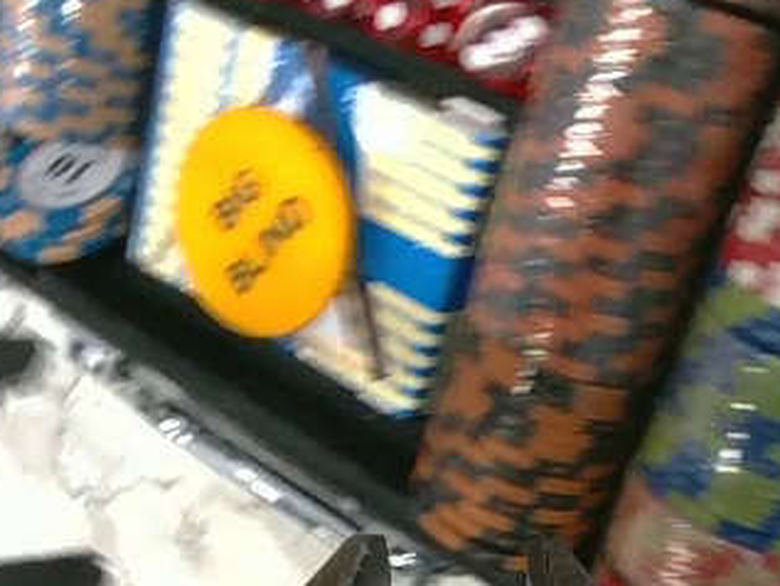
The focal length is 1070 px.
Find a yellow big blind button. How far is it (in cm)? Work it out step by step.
Pixel: (266, 220)
Opposite edges: (264, 109), (264, 336)
Size in the image = 336 − 109 = 227 px
Physical size ≈ 4.8 cm
Distance from the camera = focal length × physical size ÷ size in the image = 1070 × 4.8 ÷ 227 = 22.6 cm
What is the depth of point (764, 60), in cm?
17.3
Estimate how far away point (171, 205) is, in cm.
25.6
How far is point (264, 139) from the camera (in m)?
0.223
